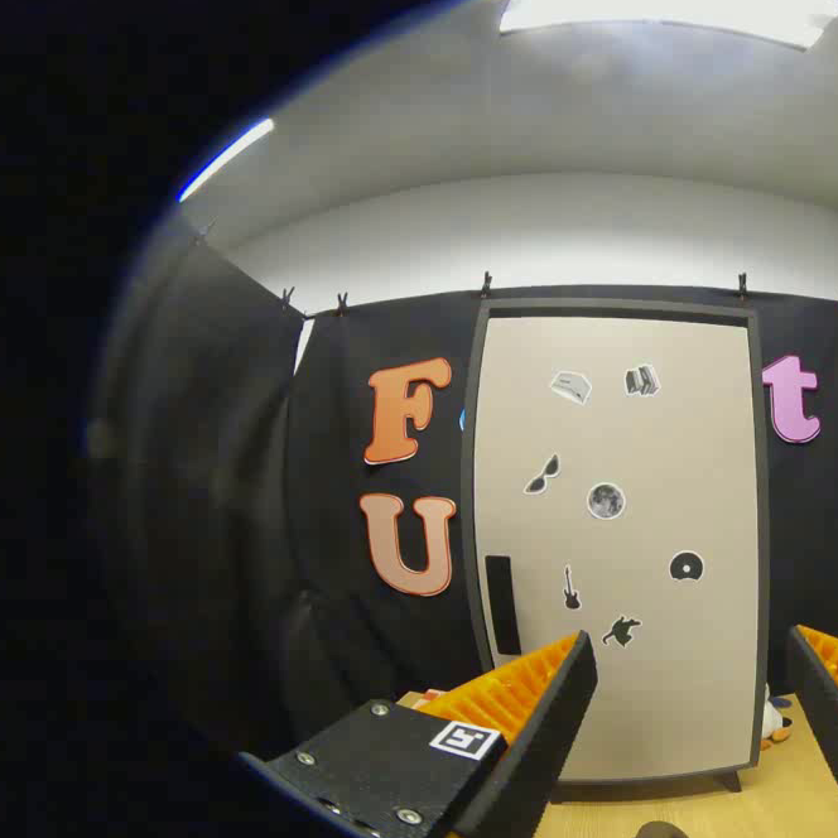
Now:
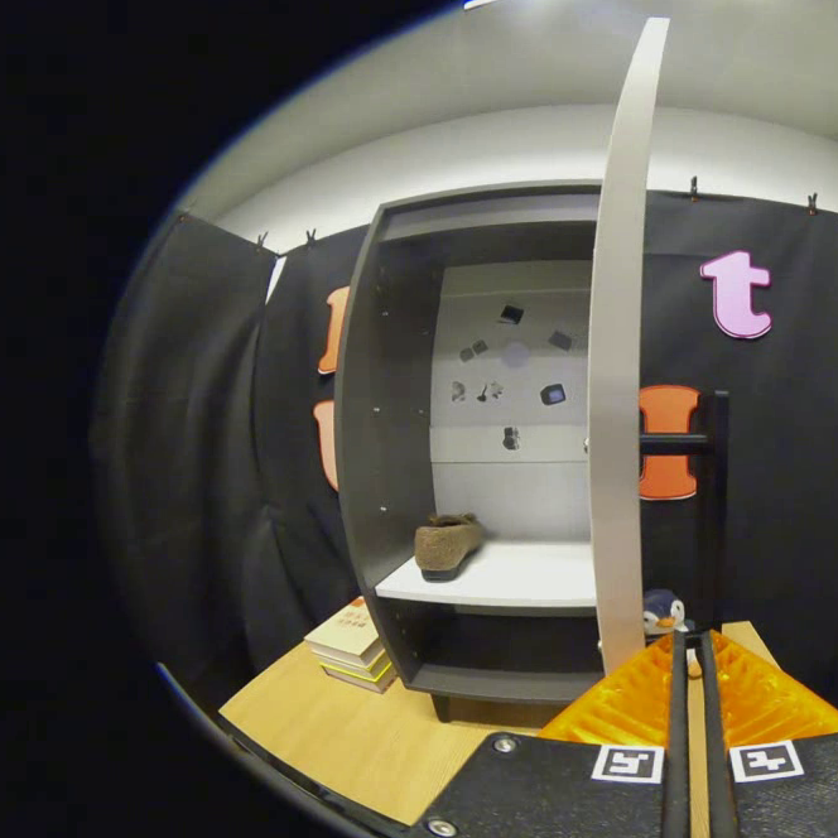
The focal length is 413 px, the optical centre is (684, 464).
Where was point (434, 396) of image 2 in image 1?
hidden
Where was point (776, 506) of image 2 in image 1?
[831, 589]
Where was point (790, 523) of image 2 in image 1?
out of view
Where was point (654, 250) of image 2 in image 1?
hidden
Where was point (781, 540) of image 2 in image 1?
[836, 619]
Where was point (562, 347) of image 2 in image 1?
hidden
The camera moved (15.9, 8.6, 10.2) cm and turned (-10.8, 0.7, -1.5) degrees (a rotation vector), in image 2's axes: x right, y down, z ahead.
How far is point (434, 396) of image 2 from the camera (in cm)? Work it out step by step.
Match in image 1: hidden, so can't triangulate
Depth ≈ 65.4 cm
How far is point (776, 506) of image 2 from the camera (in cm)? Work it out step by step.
Match in image 1: (831, 589)
Lens distortion: too large to triangulate
Depth ≈ 102.5 cm
